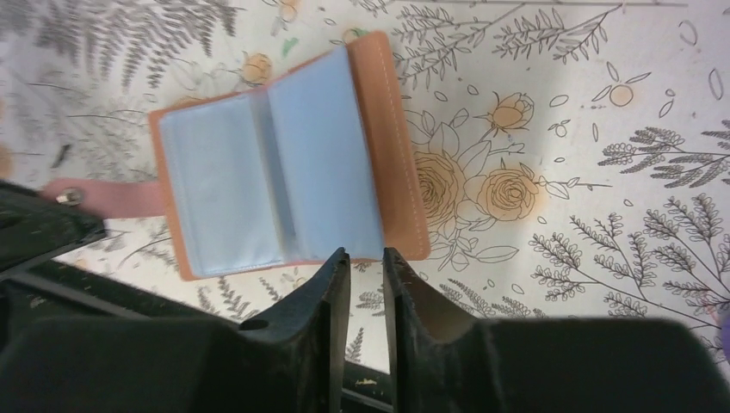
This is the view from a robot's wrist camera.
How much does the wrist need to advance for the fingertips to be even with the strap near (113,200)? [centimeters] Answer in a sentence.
The fingertips would come level with the strap near (113,200) after a forward move of 5.2 centimeters.
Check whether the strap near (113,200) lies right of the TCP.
No
